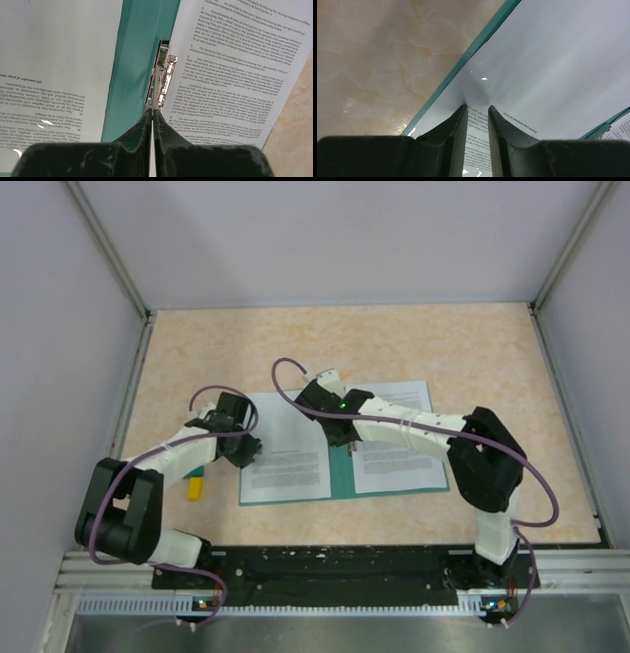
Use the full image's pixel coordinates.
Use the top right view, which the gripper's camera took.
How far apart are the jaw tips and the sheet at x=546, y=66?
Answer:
About 79 mm.
